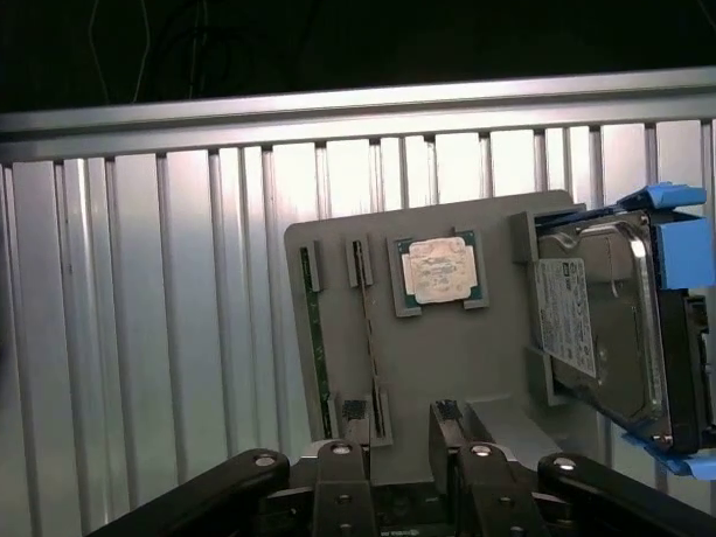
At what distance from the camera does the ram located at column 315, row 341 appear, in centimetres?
Approx. 33.3 centimeters.

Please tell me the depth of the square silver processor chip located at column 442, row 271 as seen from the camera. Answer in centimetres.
Approx. 31.5 centimeters.

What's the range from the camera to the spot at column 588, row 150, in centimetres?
Approx. 33.3 centimeters.

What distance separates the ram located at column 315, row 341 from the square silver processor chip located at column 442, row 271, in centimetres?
Approx. 10.3 centimeters.

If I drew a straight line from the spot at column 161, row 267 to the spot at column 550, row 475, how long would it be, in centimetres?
Approx. 31.5 centimeters.

